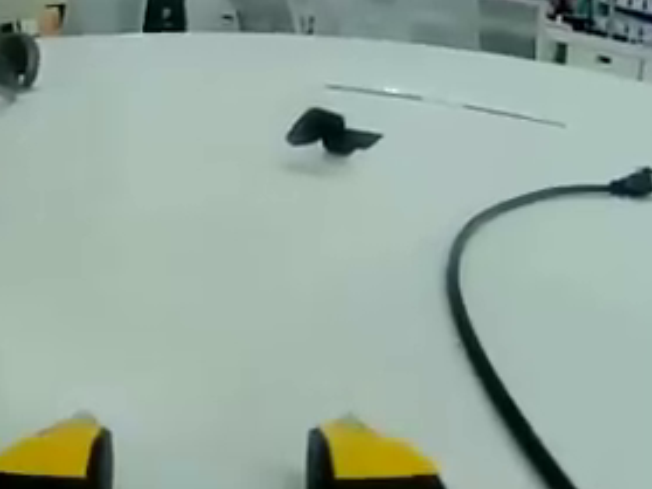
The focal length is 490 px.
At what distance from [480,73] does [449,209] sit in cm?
57.6

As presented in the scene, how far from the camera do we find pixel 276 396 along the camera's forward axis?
6.25 inches

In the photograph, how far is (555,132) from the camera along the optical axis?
47.5 centimetres

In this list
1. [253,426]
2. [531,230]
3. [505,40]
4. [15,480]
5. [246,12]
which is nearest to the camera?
[15,480]

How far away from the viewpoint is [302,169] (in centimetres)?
34.5

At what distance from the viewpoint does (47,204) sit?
274mm

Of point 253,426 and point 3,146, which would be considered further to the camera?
point 3,146

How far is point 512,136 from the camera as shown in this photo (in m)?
0.45

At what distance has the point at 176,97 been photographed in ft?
1.81

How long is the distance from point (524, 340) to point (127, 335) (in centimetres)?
15.8

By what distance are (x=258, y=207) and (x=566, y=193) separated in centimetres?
21.6

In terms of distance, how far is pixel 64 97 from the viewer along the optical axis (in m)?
0.56

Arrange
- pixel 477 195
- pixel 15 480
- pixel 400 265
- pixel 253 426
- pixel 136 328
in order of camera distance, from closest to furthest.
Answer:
1. pixel 15 480
2. pixel 253 426
3. pixel 136 328
4. pixel 400 265
5. pixel 477 195

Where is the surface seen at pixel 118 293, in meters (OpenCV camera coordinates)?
(-0.089, 0.023, 0.201)

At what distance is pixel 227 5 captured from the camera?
9.683ft

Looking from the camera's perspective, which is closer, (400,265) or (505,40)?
(400,265)

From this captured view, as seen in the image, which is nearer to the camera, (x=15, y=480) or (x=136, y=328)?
(x=15, y=480)

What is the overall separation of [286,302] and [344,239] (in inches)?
2.52

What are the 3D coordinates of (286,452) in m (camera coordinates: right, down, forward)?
(-0.009, 0.062, 0.139)

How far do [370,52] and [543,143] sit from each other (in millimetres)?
582

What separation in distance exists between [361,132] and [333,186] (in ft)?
0.39

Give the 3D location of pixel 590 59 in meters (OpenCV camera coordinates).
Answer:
(1.342, -0.825, 2.050)

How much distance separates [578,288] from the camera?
0.22 m
